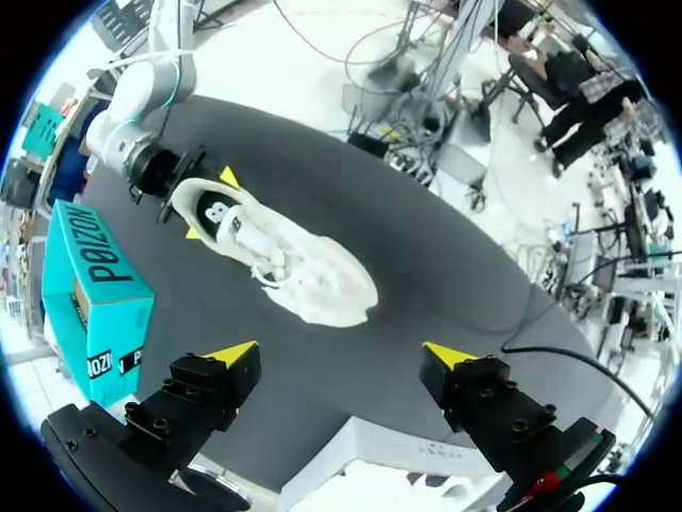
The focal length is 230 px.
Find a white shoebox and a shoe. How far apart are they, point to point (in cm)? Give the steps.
White shoebox: pixel (360, 442), depth ≈ 24.2 cm
Shoe: pixel (304, 271), depth ≈ 23.3 cm
Offset in the image plane ≈ 25.2 cm
Depth offset = 24.2 - 23.3 = 0.9 cm
Distance = sqrt(offset in the image plane^2 + depth offset^2) = sqrt(25.2^2 + 0.9^2) = 25.2 cm
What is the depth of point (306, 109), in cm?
110.3
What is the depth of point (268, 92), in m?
1.12
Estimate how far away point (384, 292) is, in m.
0.32
